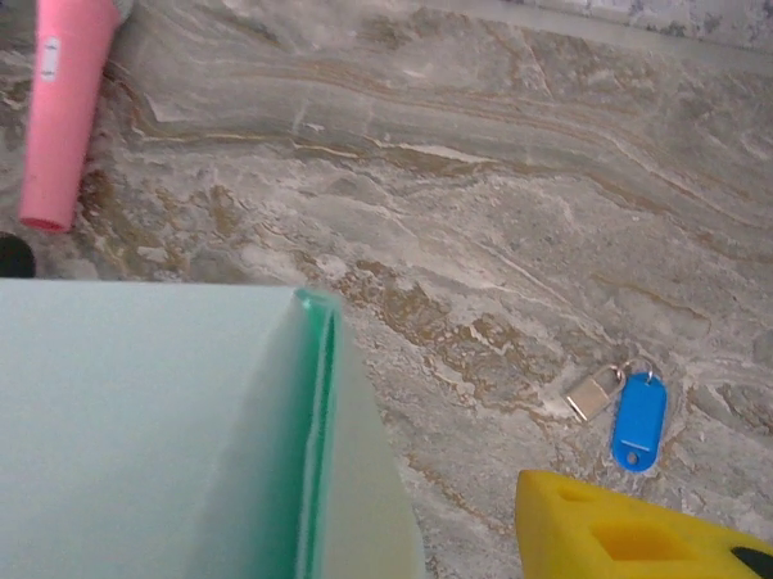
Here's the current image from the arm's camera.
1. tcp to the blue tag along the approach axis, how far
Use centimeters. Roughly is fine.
Approx. 13 centimeters
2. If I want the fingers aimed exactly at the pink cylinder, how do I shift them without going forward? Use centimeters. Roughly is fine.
18 centimeters left, 9 centimeters up
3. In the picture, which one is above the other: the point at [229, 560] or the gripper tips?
The gripper tips
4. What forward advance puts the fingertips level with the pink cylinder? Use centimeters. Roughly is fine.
Approx. 23 centimeters
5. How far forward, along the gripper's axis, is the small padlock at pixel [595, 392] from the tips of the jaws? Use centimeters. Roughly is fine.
Approx. 14 centimeters
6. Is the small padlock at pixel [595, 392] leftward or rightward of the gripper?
Right
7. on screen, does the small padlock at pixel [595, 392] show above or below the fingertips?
Above
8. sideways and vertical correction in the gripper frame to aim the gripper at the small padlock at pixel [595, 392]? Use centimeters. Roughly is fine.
9 centimeters right, 7 centimeters down
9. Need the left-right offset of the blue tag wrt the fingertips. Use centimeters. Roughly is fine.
11 centimeters right
